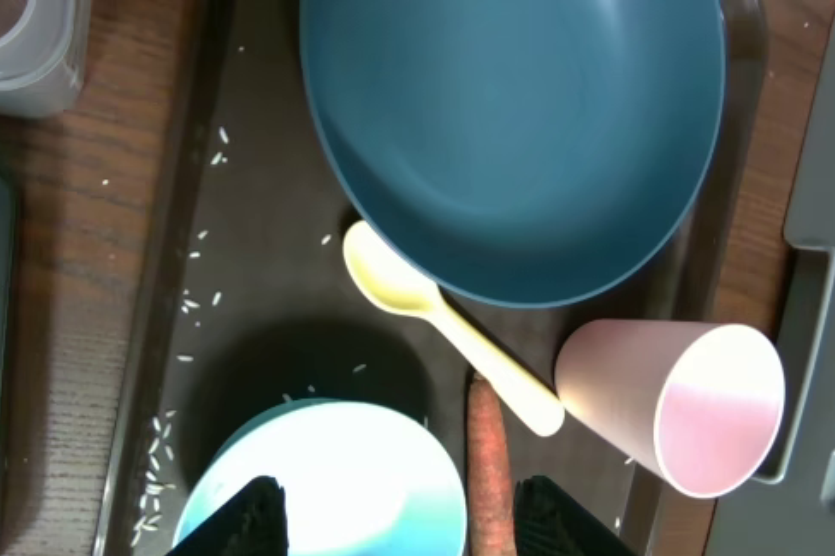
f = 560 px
Query: Give the depth of the yellow spoon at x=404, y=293 relative to the camera. Report lengths in cm. Use a full sentence.
Result: The z-distance from the camera to the yellow spoon is 25.7 centimetres.
Query: Test item: indicate whether the brown serving tray at x=276, y=343 is located left or right of the gripper. Use a full sentence.
Result: The brown serving tray at x=276, y=343 is positioned to the gripper's left.
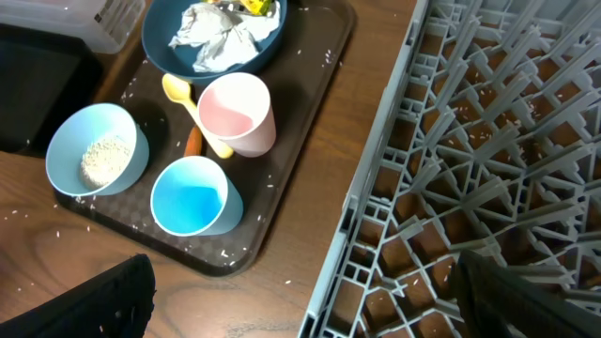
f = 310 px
Query: Give the depth of the tray at x=297, y=74 relative to the camera. Report lengths in cm. Use a full sentence.
Result: The z-distance from the camera to the tray at x=297, y=74 is 41.0 centimetres.
Query: Test item: indicate whether the light blue cup at x=103, y=118 is located left or right of the gripper. Use a full sentence.
Result: The light blue cup at x=103, y=118 is positioned to the gripper's left.
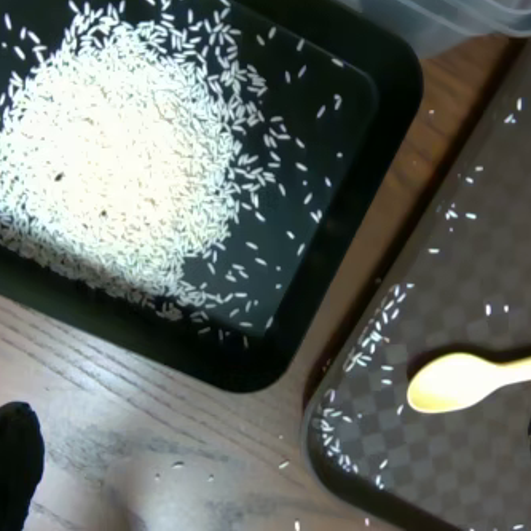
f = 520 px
Query: Give the depth of the yellow spoon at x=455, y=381 relative to the camera. Report lengths in cm. Use a full sentence.
Result: The z-distance from the camera to the yellow spoon is 29.9 centimetres.
Query: Test item: indicate whether the yellow spoon is located left or right of the gripper. Use a full sentence.
Result: The yellow spoon is positioned to the gripper's right.
